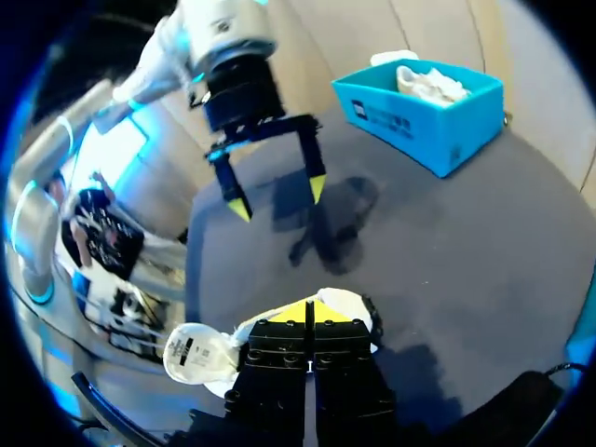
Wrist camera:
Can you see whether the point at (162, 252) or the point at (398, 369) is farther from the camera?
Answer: the point at (162, 252)
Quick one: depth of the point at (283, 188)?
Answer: approximately 47.4 cm
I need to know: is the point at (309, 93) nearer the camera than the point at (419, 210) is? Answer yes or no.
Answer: no
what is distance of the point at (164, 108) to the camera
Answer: approximately 109.6 cm
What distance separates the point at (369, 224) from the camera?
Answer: approximately 31.6 cm
